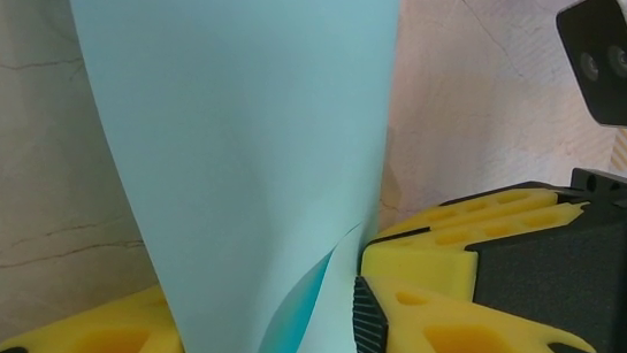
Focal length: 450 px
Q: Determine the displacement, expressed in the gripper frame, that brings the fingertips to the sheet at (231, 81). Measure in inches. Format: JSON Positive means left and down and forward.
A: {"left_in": 0.4, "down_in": -1.6, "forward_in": 0.8}
